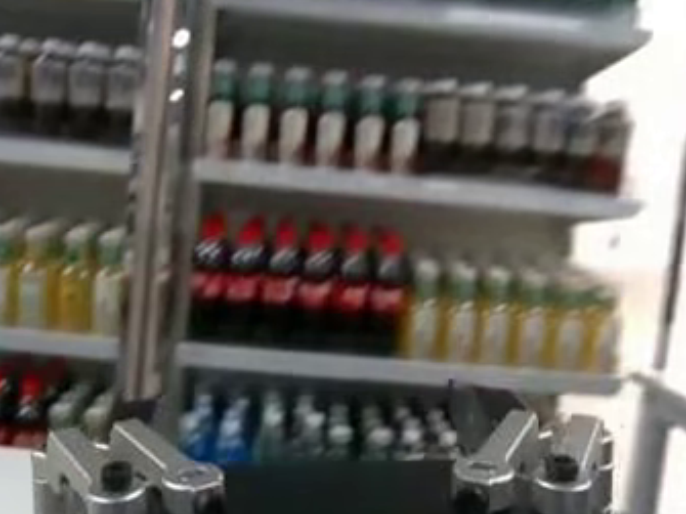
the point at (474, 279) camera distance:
1.35 m.
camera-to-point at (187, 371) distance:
1.50 m.
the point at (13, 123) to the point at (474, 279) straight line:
0.95 m.
